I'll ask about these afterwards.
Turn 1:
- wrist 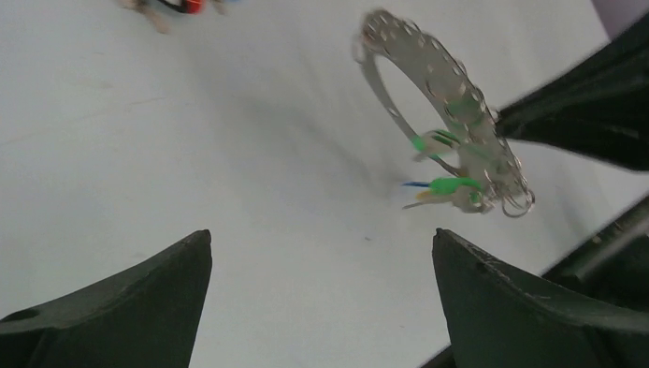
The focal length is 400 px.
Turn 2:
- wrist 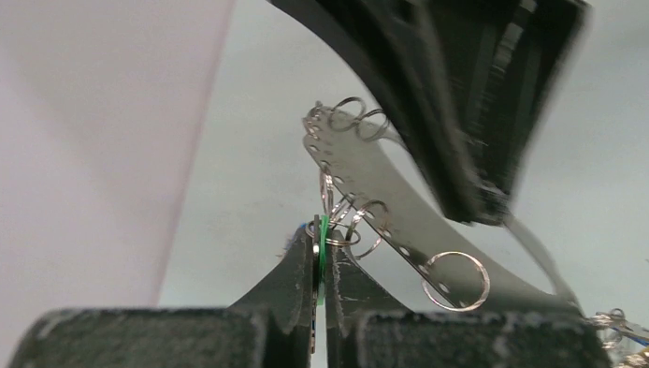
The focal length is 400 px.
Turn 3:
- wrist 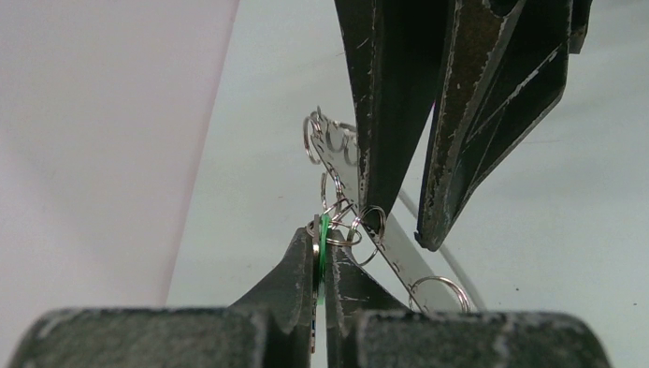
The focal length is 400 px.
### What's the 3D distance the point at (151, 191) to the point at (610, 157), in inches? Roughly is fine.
26 in.

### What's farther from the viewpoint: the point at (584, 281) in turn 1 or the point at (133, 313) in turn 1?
The point at (584, 281) in turn 1.

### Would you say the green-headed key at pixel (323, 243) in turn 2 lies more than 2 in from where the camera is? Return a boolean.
True

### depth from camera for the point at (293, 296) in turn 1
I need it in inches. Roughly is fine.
13 in.

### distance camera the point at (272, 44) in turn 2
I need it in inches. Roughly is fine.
27 in.

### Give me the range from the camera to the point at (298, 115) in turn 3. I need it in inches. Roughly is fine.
25 in.

